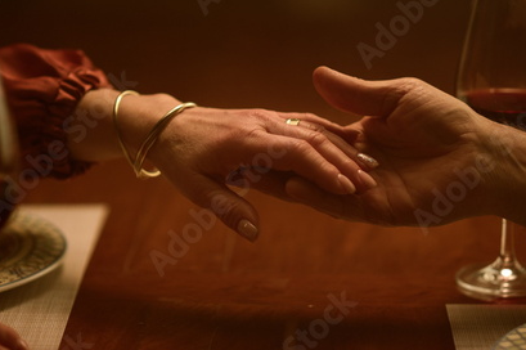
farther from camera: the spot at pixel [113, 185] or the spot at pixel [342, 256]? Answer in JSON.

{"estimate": "spot at pixel [113, 185]"}

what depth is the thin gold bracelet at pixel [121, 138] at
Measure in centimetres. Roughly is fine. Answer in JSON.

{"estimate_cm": 116}

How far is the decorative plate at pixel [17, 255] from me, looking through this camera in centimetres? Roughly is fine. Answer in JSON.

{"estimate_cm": 107}

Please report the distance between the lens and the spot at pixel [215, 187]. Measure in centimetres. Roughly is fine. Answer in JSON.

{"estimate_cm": 107}

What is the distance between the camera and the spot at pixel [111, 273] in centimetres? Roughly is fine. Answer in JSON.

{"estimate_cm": 110}

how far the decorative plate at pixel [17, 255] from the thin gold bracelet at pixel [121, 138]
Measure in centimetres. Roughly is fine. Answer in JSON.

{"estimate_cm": 15}

